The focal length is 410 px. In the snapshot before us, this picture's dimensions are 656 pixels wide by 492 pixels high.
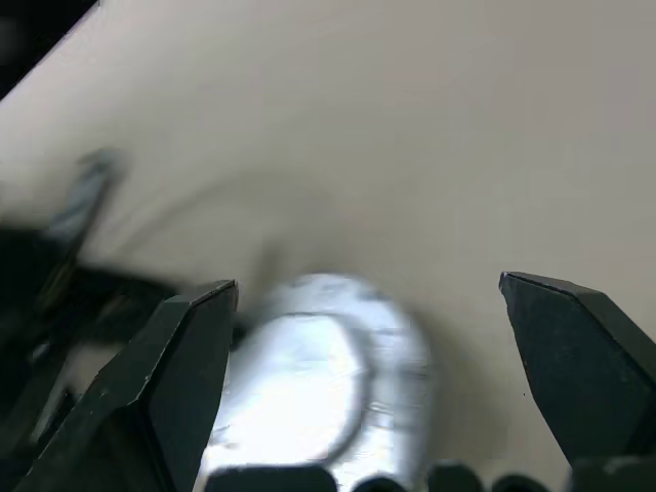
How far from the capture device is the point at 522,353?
9.3cm

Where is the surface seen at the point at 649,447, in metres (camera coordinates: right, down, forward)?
(0.049, 0.031, 0.060)

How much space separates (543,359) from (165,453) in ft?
0.245

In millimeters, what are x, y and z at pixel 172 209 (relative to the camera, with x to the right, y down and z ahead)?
(-101, -24, 272)

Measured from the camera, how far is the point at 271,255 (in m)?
0.220

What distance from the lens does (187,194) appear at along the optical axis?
0.273 m

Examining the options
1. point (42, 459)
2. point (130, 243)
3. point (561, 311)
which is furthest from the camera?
point (130, 243)

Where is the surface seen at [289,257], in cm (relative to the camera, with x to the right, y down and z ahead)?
(-1.8, 0.7, 21.5)

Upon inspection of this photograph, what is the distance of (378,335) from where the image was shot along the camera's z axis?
148 millimetres

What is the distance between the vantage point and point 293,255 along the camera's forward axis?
8.45 inches

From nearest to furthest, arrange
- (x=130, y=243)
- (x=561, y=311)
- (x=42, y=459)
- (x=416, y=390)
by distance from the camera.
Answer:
(x=42, y=459)
(x=561, y=311)
(x=416, y=390)
(x=130, y=243)

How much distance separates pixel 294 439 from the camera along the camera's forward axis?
0.141 metres

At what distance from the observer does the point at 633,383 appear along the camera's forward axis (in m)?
0.061

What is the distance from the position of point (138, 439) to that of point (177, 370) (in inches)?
0.46

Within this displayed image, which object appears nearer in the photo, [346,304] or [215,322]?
[215,322]

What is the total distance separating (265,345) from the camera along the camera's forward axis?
16.1cm

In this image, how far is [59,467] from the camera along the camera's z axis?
0.052m

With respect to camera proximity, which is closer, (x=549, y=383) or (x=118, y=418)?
(x=118, y=418)

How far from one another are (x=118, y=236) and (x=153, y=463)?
0.256 m

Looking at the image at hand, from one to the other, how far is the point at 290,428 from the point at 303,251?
94 mm

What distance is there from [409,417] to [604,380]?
76 millimetres

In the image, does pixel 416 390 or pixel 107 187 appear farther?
pixel 107 187
